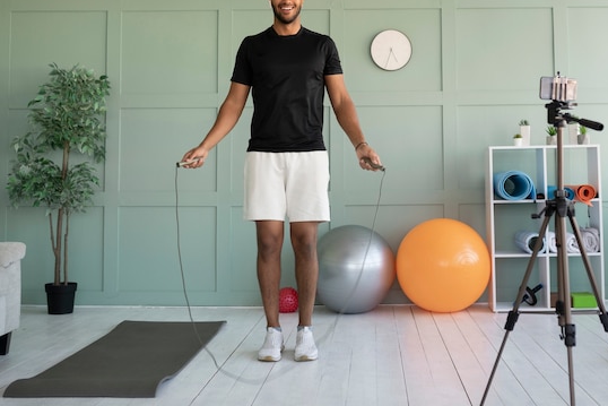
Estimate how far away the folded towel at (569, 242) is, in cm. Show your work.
Endpoints: (546, 243), (577, 243)
Physical size: about 18.6 cm
Apparent size = 577 - 546 = 31 px
Focal length: about 620 px
Depth = focal length * physical size / apparent size = 620 * 18.6 / 31 = 372.0 cm
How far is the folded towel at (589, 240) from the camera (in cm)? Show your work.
Endpoints: (588, 227), (594, 253)
Physical size: about 16.0 cm
Apparent size = sqrt((594 - 588)^2 + (253 - 227)^2) = 27 px
Depth = focal length * physical size / apparent size = 620 * 16.0 / 27 = 367.4 cm
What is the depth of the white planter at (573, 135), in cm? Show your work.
Endpoints: (573, 123), (574, 144)
Physical size: about 13.2 cm
Apparent size = sqrt((574 - 573)^2 + (144 - 123)^2) = 21 px
Depth = focal length * physical size / apparent size = 620 * 13.2 / 21 = 389.7 cm
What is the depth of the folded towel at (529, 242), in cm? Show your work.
Endpoints: (514, 241), (548, 241)
Physical size: about 20.5 cm
Apparent size = 548 - 514 = 34 px
Depth = focal length * physical size / apparent size = 620 * 20.5 / 34 = 373.8 cm
